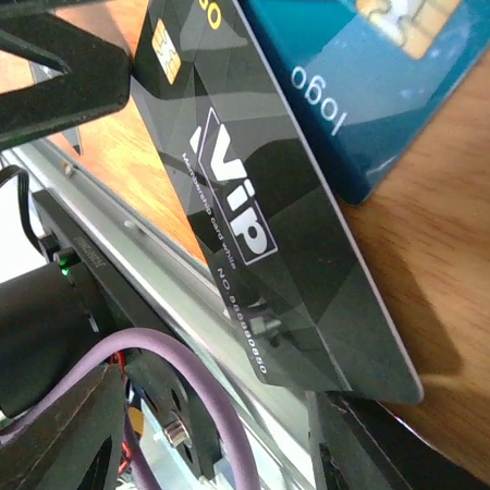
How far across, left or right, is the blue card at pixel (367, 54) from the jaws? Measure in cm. right 1.8
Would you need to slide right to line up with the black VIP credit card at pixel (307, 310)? yes
